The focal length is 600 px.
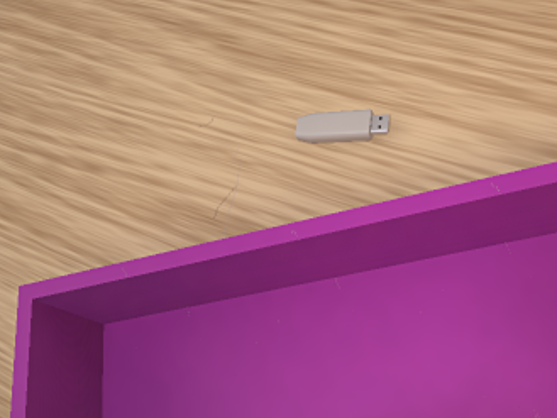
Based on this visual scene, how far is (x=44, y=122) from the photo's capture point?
12.51 inches

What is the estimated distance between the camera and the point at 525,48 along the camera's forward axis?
0.232 meters

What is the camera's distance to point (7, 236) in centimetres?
29.7

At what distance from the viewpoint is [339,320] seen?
21.2 centimetres

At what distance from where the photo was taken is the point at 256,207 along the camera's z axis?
25.0 centimetres

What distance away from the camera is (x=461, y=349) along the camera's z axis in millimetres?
191

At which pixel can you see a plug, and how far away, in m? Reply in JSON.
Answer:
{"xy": [341, 126], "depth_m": 0.242}
